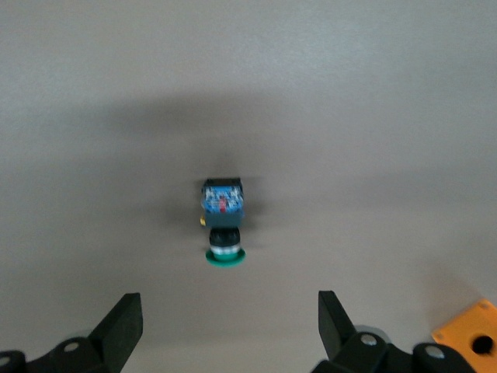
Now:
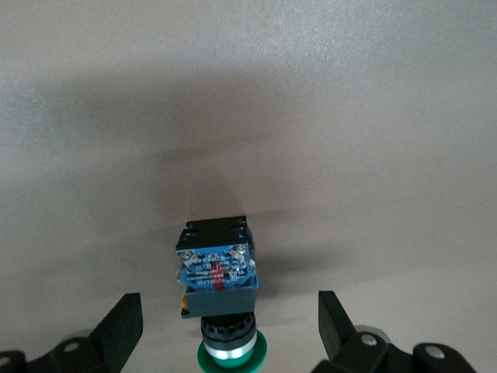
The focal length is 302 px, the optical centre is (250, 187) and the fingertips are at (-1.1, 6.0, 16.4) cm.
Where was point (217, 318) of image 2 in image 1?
[219, 228]
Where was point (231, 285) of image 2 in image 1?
[229, 210]
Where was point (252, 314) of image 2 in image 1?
[238, 230]
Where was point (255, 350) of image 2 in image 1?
[239, 254]
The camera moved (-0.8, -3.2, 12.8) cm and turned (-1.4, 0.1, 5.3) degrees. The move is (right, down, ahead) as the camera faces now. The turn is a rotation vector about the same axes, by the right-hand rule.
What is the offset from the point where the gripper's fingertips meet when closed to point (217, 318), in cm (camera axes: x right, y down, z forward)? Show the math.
In image 1: (219, 228)
Lens distortion: small
Corrected for the turn = (219, 228) rotated by (1.4, -0.1, -5.3) degrees = (222, 223)
Parallax in y = 223 - 318 = -95 px
Pixels from centre = 223 - 187 = 36 px
Depth = (focal length · move down - pixels from centre · move ahead) / parallax = (302 · (-3.2) - 36 · 12.8) / (-95) = (-966.4 - 460.8) / (-95) = -1427.2 / (-95) = 15.0 cm
Right of the camera = (x - centre x) · depth / focal length = (217 - 250) · 15.0 / 302 = -1.6 cm
Down from the camera = (y - centre y) · depth / focal length = (318 - 187) · 15.0 / 302 = 6.5 cm
Offset = (right, down, depth) - fingertips = (-1.6, 6.5, 15.0) - (-1.1, 6.0, 16.4) = (-0.5, 0.5, -1.4) cm
Would closing now pinch that exact spot? yes
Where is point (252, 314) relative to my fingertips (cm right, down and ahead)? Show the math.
In image 1: (238, 230)
Lens distortion: small
Corrected for the turn = (238, 230) rotated by (1.4, -0.1, -5.3) degrees = (241, 223)
Parallax in y = 223 - 314 = -91 px
Pixels from centre = 223 - 187 = 36 px
Depth = (focal length · move down - pixels from centre · move ahead) / parallax = (302 · (-3.2) - 36 · 12.8) / (-91) = (-966.4 - 460.8) / (-91) = -1427.2 / (-91) = 15.7 cm
Right of the camera = (x - centre x) · depth / focal length = (252 - 250) · 15.7 / 302 = 0.1 cm
Down from the camera = (y - centre y) · depth / focal length = (314 - 187) · 15.7 / 302 = 6.6 cm
Offset = (right, down, depth) - fingertips = (0.1, 6.6, 15.7) - (-1.1, 6.0, 16.4) = (1.2, 0.6, -0.7) cm
Would closing now pinch that exact spot? yes
